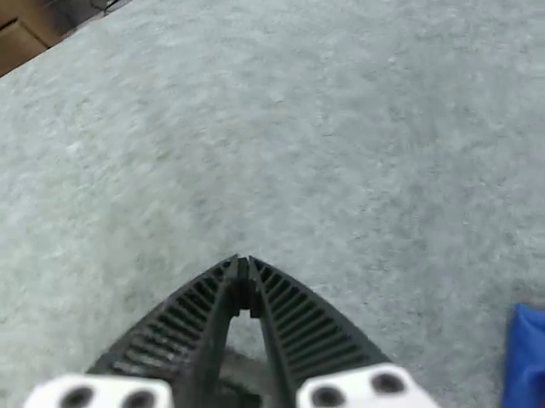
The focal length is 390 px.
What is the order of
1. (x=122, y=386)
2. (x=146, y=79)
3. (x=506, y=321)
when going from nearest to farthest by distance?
(x=122, y=386) → (x=506, y=321) → (x=146, y=79)

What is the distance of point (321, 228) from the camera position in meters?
0.306

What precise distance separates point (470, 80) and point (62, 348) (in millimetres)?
401

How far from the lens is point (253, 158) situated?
1.054 feet

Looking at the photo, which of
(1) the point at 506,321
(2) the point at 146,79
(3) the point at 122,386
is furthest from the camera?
(2) the point at 146,79

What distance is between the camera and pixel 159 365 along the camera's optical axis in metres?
0.083

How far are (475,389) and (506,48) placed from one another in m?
0.256

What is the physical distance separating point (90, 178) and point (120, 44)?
0.126m

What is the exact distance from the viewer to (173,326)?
0.312 ft

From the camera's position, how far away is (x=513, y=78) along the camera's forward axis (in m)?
0.297

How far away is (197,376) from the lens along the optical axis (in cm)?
8.7

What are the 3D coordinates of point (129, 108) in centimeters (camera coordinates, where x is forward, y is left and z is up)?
(34.5, 12.3, 8.1)

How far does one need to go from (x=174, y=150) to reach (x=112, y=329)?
0.529 feet

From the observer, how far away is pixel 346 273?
0.978 ft

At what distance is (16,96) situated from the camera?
0.368 m

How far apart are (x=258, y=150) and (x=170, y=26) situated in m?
0.141

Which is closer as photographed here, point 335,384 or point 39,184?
point 335,384

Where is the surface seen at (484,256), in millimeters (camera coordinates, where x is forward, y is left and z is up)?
(283, -159, -42)

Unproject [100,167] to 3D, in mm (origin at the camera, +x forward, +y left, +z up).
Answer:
(343, 148, 27)

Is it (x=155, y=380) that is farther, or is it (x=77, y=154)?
(x=77, y=154)

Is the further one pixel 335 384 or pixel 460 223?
pixel 460 223

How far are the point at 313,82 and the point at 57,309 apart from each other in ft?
0.966

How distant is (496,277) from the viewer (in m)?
0.280
